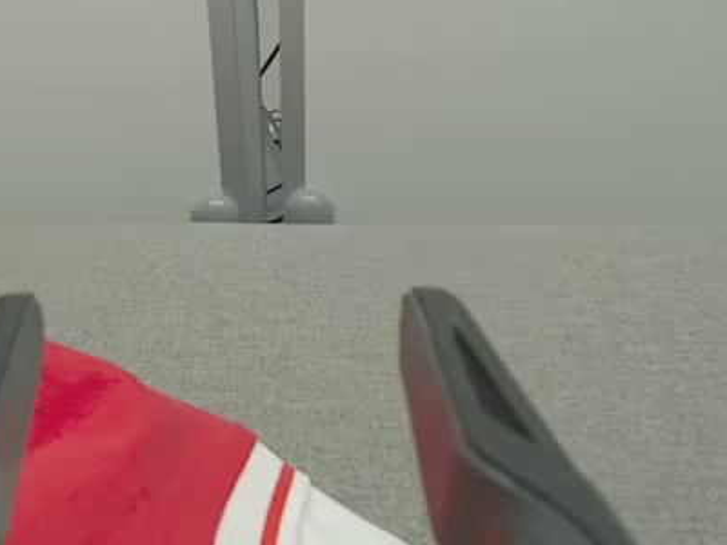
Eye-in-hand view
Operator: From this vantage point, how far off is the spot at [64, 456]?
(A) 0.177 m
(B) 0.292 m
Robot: A
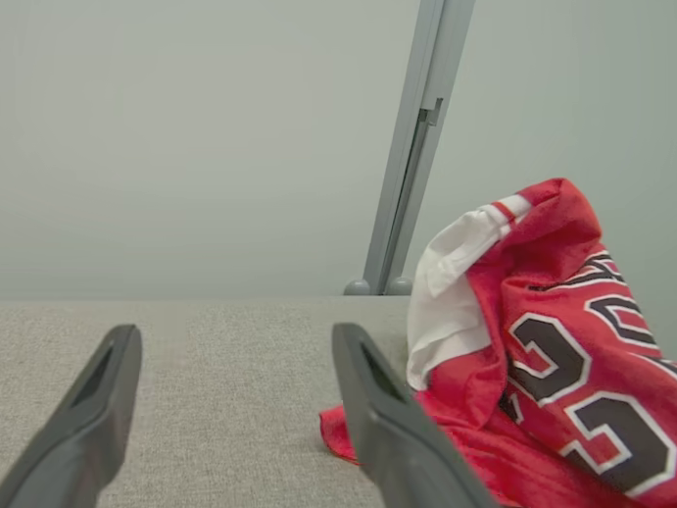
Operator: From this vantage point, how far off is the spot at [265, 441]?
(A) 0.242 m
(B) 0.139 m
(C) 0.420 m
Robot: A
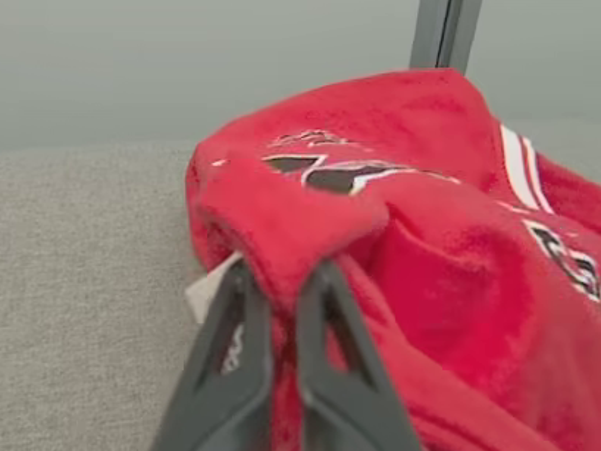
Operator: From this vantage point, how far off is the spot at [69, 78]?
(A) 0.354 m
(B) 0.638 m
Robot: B
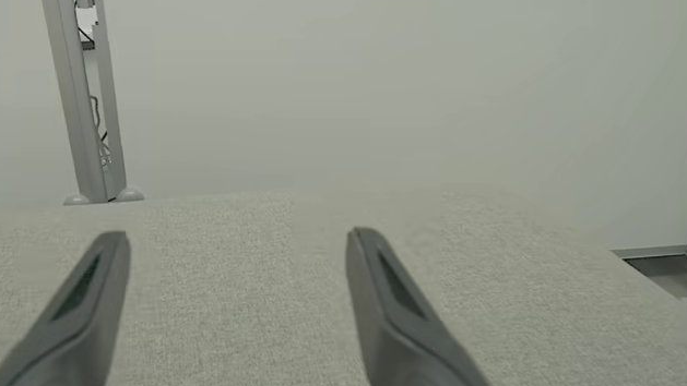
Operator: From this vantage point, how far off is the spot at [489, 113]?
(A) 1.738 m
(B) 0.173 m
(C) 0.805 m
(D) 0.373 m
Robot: C
